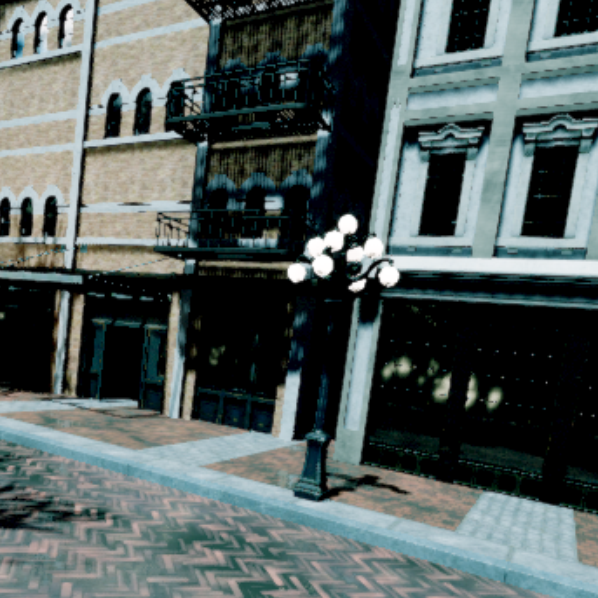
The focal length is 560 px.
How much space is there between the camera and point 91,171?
15.1m

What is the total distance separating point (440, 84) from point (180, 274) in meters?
6.39

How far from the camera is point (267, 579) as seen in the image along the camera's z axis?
15.2 feet

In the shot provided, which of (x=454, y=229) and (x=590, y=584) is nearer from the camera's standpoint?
(x=590, y=584)

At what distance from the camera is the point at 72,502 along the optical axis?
5.92 meters

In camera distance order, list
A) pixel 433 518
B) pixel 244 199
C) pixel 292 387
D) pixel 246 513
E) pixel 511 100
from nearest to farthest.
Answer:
pixel 246 513 < pixel 433 518 < pixel 511 100 < pixel 292 387 < pixel 244 199

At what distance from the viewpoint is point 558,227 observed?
9546 mm

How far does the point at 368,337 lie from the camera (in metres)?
10.3

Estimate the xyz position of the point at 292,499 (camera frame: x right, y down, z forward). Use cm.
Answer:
(-9, 261, 694)

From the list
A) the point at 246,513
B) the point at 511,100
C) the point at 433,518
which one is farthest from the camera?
the point at 511,100

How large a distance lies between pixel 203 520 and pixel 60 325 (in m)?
10.5

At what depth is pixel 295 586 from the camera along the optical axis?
4.57 metres

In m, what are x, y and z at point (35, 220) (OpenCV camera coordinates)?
(-7.52, -2.18, 15.81)

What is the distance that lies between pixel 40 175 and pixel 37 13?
4.47 meters

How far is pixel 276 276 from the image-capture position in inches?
490

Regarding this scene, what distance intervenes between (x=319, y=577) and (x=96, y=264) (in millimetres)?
11801

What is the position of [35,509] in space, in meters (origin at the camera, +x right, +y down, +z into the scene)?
(-2.86, 2.28, 5.50)

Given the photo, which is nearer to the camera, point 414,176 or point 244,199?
point 414,176

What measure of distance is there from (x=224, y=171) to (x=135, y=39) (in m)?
4.52

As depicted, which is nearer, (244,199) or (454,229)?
(454,229)

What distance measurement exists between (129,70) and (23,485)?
11.7 meters

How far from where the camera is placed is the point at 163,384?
13.3 meters

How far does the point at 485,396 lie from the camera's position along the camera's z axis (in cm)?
951
